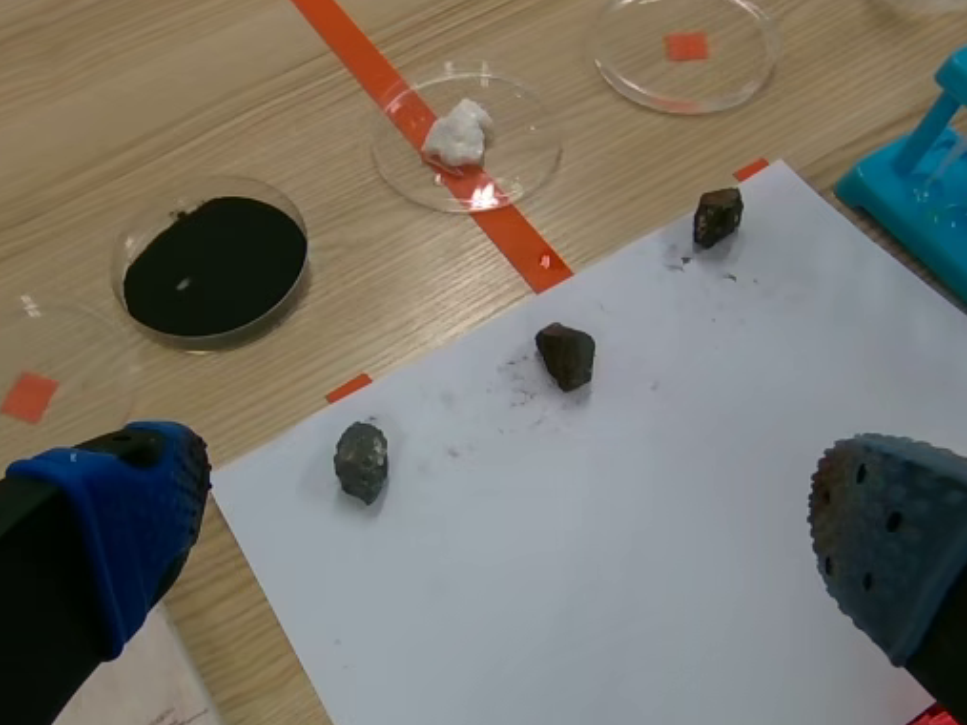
Operator: Find the distance between the white paper @ x=576, y=649 and the red square @ x=25, y=403. (Unit: inches) A rough figure will do. Number only.
Robot: 9
Operator: For the dark grey mineral @ x=361, y=460, is its width over 0.4 in? Write 1 for yes and 0 for no.
Robot: 1
